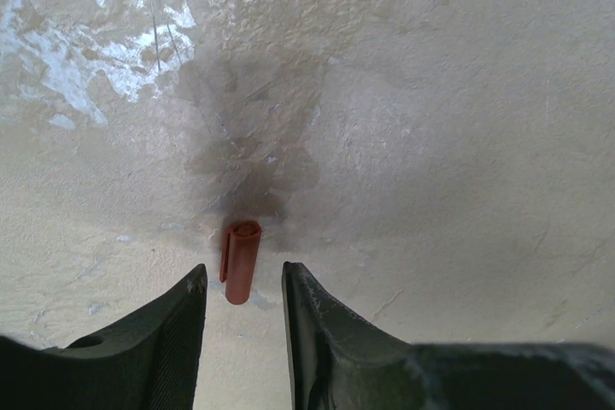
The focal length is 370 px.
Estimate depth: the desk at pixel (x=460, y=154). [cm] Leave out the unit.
13
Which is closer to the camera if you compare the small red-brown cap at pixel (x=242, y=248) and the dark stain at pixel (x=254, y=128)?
dark stain
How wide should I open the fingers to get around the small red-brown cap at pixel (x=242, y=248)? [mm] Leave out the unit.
14
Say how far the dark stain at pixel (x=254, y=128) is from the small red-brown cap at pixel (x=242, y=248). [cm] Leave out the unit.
5
